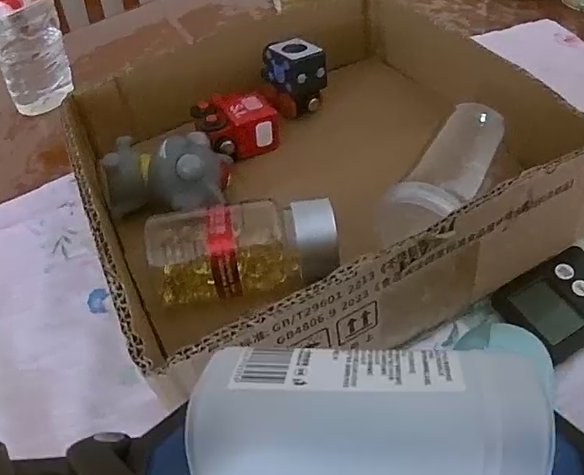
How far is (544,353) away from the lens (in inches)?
9.88

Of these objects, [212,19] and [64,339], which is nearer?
[64,339]

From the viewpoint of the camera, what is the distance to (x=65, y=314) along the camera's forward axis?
0.320 m

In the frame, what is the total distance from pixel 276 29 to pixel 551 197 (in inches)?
9.78

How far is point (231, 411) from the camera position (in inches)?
4.51

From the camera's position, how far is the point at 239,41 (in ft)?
1.334

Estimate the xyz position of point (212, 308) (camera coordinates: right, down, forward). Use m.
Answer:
(-0.041, 0.036, 0.295)

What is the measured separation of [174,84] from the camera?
0.401m

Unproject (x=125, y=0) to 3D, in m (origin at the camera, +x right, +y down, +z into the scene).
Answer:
(-0.380, -0.522, 1.168)

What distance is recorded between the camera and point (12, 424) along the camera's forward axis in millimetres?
269

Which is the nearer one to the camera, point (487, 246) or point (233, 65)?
point (487, 246)

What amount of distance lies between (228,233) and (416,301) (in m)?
0.092

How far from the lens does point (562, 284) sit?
286 mm

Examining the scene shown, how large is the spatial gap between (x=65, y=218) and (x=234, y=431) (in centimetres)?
30.7

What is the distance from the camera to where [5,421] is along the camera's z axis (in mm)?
271

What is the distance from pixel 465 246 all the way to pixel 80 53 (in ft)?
1.605

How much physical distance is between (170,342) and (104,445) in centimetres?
19.1

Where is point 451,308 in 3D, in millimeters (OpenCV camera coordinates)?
(79, 35, 278)

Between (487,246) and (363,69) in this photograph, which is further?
(363,69)

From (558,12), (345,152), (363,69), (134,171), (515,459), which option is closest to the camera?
(515,459)

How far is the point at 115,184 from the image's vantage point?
1.071ft

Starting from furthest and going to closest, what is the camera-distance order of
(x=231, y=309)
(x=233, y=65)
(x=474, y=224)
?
1. (x=233, y=65)
2. (x=231, y=309)
3. (x=474, y=224)

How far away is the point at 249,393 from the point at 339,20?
0.377 metres
